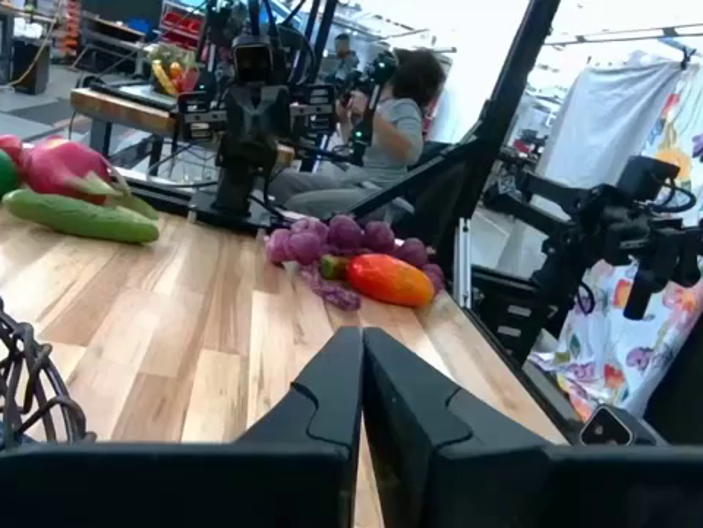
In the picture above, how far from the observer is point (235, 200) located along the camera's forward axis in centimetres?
72.2

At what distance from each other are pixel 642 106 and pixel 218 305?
9.367ft

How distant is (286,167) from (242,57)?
0.186 meters

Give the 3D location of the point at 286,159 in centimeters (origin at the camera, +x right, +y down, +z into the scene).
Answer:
(-10.2, -16.2, 73.0)

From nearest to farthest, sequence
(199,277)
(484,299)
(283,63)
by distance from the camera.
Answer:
(199,277)
(283,63)
(484,299)

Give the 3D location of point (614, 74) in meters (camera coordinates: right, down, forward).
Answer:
(1.545, -1.119, 2.874)

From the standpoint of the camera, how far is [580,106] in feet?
10.015

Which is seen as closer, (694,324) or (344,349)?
(344,349)

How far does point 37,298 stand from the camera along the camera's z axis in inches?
15.95

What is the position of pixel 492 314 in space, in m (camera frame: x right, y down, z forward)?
(0.245, 0.088, 0.842)

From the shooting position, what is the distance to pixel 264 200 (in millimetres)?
750

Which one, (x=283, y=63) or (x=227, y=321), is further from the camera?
(x=283, y=63)

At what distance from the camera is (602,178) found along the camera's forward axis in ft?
9.095

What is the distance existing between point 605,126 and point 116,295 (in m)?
3.035

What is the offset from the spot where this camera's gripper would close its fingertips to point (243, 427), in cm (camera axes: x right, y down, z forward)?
(-8.5, 10.2, 23.8)

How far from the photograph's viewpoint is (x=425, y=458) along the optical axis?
0.203 feet

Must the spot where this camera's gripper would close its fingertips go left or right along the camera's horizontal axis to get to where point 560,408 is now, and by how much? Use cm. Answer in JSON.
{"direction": "right", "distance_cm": 21.9}

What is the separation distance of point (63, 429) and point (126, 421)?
4.0cm

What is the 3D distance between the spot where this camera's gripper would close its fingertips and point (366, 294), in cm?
52.9

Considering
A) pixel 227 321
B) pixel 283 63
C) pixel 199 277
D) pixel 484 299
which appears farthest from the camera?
pixel 484 299

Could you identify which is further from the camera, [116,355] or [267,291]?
[267,291]

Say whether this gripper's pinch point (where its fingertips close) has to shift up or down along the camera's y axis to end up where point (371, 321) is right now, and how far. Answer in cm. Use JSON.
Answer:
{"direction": "down", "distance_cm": 5.0}

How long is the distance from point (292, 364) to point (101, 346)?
165mm

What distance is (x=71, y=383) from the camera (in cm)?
33.0

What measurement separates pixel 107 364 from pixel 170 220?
1.161 ft

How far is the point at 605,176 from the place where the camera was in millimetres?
2761

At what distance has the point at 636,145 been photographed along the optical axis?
102.24 inches
